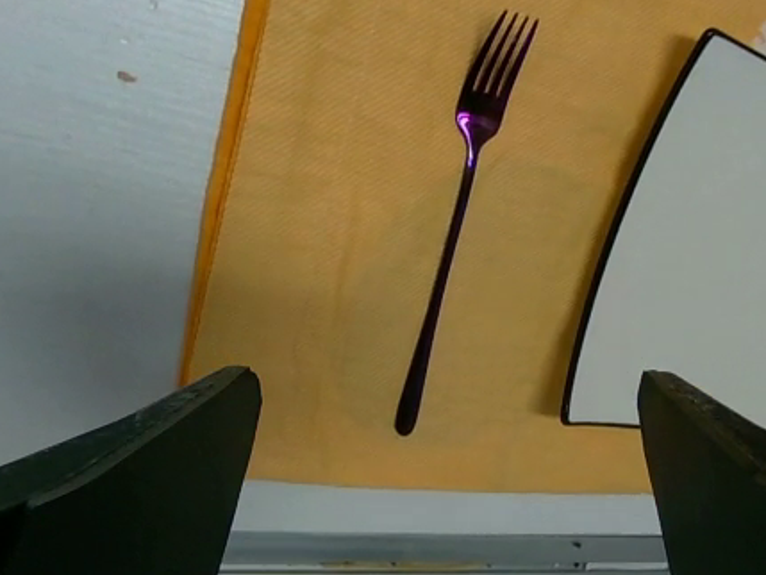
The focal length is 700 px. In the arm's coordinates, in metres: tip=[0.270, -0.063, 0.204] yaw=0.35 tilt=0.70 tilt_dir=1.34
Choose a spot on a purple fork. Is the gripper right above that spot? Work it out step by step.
Purple fork: pixel (490, 81)
Going straight down, the gripper lands at: (285, 225)
Error right in the image ~ 0.096 m
Error up in the image ~ 0.061 m
Image right, in the arm's axes = (cos(yaw), sin(yaw)) = (cos(0.35), sin(0.35)) = (0.939, 0.343)
Image up, in the arm's axes = (-sin(yaw), cos(yaw)) = (-0.343, 0.939)
Move = error right * image right + error up * image up = 0.096 * (0.939, 0.343) + 0.061 * (-0.343, 0.939) = (0.069, 0.090) m
Goal = tip + move = (0.270, -0.063) + (0.069, 0.090) = (0.339, 0.027) m
Length of the move = sqrt(0.069**2 + 0.090**2) = 0.113 m
Lined up (within 0.02 m)? 0.113 >= 0.02, so no
